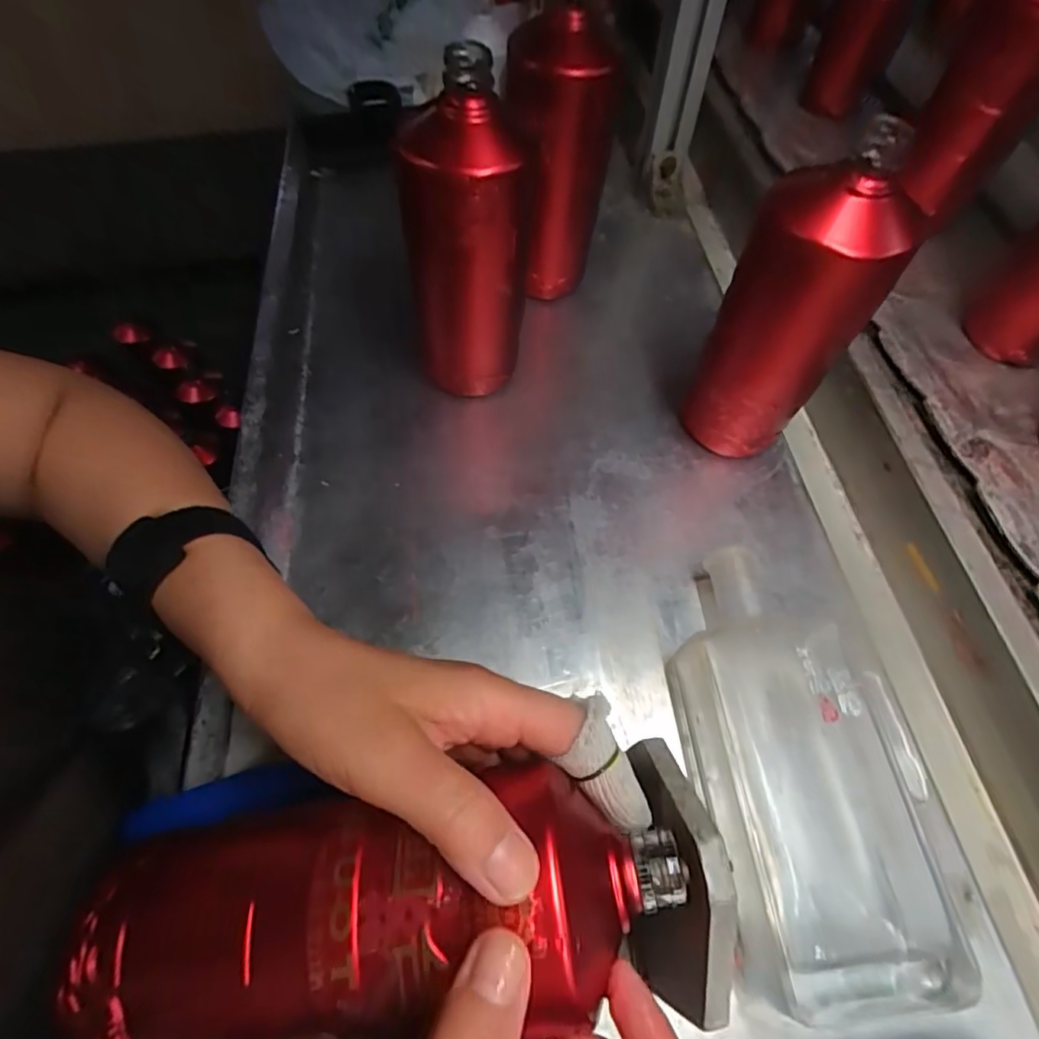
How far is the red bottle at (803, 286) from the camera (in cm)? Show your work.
Edge pixels: (906, 123), (695, 440)
Physical size ≈ 25.1 cm
Apparent size = sqrt((906 - 695)^2 + (440 - 123)^2) = 381 px
Focal length ≈ 570 px
Distance = focal length * physical size / apparent size = 570 * 25.1 / 381 = 37.6 cm
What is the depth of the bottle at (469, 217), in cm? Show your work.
Edge pixels: (454, 41), (480, 396)
Physical size ≈ 24.2 cm
Apparent size = sqrt((480 - 454)^2 + (396 - 41)^2) = 356 px
Distance = focal length * physical size / apparent size = 570 * 24.2 / 356 = 38.7 cm
